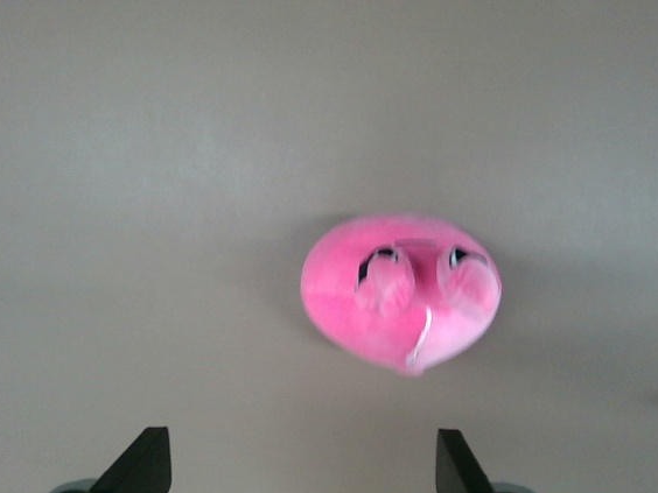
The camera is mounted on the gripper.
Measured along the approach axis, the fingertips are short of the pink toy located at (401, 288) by 16 cm.
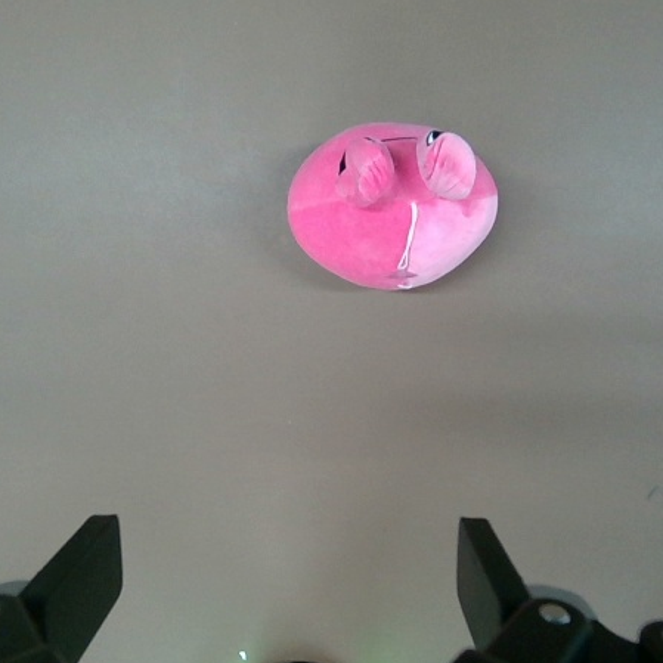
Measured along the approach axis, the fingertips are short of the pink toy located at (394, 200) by 31 cm.
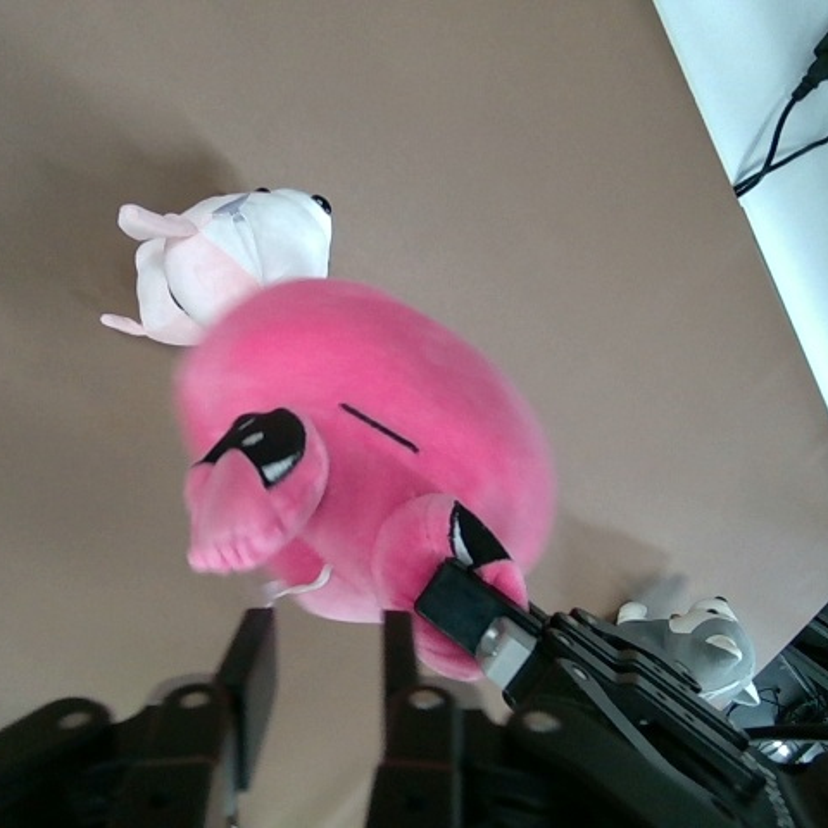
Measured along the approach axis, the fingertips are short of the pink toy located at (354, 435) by 17 cm.
